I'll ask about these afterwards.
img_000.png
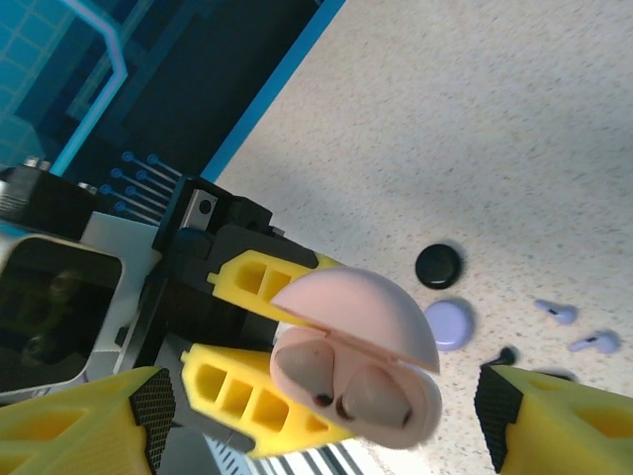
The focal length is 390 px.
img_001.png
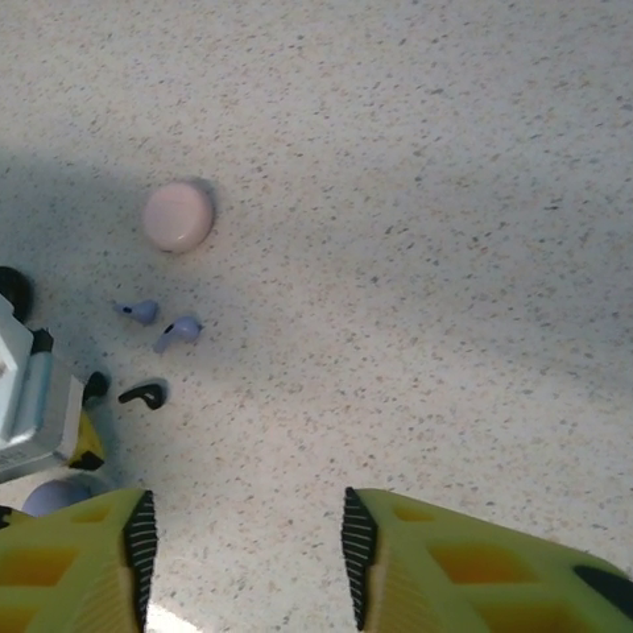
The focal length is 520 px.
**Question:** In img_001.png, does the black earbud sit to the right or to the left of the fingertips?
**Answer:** left

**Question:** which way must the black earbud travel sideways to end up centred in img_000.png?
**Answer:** left

